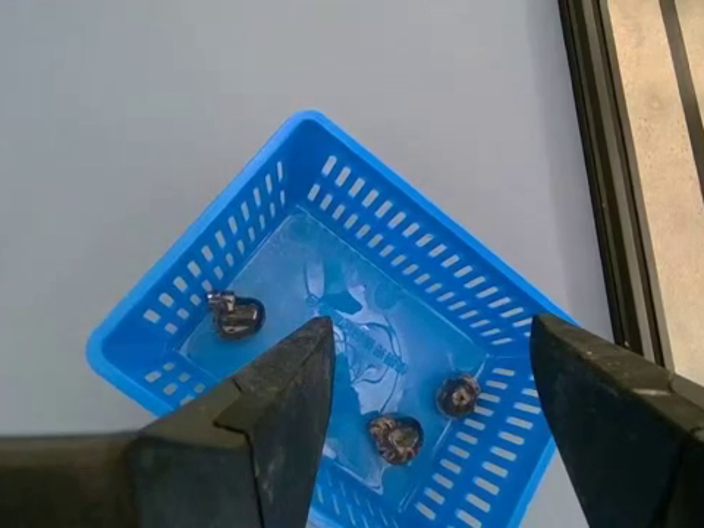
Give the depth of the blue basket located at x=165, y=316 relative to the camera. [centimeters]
17.1
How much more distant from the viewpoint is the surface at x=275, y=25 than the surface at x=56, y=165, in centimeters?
3.8
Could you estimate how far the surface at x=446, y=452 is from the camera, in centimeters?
21.2
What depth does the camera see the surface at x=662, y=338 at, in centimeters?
24.3
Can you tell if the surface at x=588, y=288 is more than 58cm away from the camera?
no
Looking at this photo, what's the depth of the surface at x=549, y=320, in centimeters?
9.6
